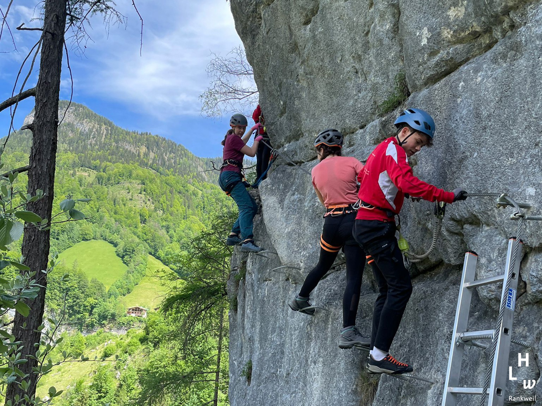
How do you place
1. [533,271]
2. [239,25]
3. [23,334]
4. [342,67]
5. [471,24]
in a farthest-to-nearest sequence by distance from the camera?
[239,25]
[342,67]
[23,334]
[471,24]
[533,271]

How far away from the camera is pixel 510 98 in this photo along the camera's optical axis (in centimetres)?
414

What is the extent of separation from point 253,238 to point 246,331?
178cm

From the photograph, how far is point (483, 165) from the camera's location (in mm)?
4281

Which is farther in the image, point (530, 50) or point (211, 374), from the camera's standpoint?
point (211, 374)

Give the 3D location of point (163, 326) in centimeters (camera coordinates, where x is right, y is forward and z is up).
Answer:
(-789, 3488, -914)

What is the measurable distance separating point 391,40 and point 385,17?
0.95ft

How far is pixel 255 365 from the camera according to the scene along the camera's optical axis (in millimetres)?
7988

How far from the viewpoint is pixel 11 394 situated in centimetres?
517

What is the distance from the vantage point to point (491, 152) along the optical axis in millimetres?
4219

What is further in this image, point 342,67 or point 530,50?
point 342,67

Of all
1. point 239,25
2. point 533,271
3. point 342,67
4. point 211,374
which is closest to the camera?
point 533,271

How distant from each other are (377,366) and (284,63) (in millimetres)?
5488

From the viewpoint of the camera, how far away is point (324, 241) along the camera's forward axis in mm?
5250

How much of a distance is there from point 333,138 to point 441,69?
53.4 inches

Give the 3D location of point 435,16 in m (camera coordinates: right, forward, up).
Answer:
(1.74, 4.99, 1.97)

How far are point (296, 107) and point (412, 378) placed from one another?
4838 mm

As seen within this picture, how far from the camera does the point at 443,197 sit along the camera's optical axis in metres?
3.94

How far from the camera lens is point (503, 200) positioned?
367 centimetres

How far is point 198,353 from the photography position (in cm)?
1908

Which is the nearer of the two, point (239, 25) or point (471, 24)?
point (471, 24)

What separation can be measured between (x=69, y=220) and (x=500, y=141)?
3.58m

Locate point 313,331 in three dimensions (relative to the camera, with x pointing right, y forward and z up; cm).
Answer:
(57, 631, -172)
